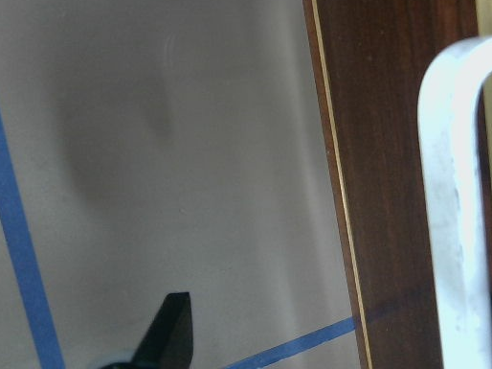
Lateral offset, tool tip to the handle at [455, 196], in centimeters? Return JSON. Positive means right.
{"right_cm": 3.1}

